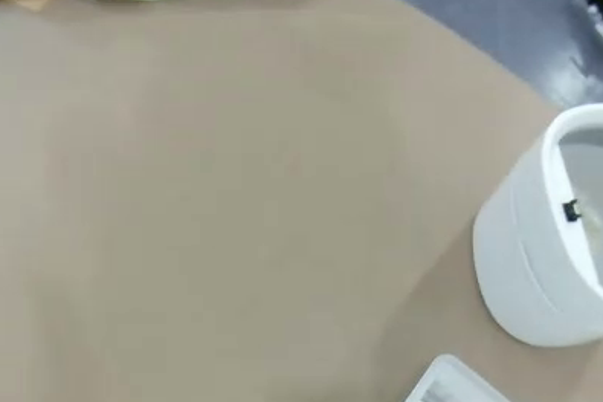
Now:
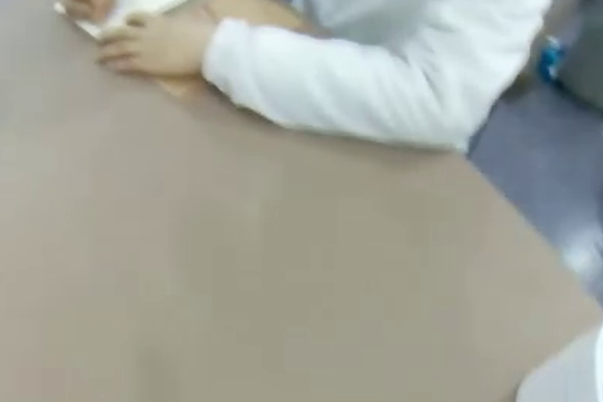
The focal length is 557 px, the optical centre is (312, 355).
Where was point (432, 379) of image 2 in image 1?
[365, 233]
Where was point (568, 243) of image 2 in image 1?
[539, 64]
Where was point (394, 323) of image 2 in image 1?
[307, 177]
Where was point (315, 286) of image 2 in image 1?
[207, 158]
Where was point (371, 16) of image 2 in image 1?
out of view
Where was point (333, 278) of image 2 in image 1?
[227, 144]
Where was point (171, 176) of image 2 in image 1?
[36, 88]
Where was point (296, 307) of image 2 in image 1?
[190, 187]
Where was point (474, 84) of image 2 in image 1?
out of view
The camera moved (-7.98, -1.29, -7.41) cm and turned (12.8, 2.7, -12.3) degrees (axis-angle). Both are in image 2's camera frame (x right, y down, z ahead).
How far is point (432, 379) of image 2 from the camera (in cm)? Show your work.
In image 1: (365, 233)
Lens distortion: small
With the camera's turn undone = (365, 233) rotated by (-12.8, -2.7, 12.3) degrees = (349, 370)
Parallax in x = 349 - 432 = -83 px
Pixels from centre = 349 - 312 = 37 px
Depth = (focal length · move right - pixels from centre · move ahead) / parallax = (557 · (-7.98) - 37 · (-7.41)) / (-83) = (-4444.86 - (-274.17)) / (-83) = -4170.69 / (-83) = 50.2 cm
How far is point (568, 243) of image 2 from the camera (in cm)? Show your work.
In image 1: (539, 64)
Lens distortion: too large to triangulate
Depth by eye ≈ 165.5 cm
